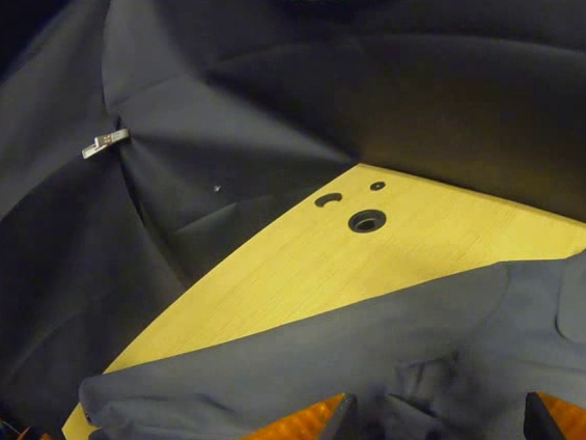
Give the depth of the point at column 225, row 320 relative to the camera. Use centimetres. 37.3
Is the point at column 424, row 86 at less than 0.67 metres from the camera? Yes
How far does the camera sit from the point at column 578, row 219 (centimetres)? 28.5
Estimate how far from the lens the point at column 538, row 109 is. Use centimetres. 23.6
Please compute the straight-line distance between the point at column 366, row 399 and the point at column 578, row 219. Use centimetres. 33.6
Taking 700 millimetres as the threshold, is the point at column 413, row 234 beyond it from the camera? No
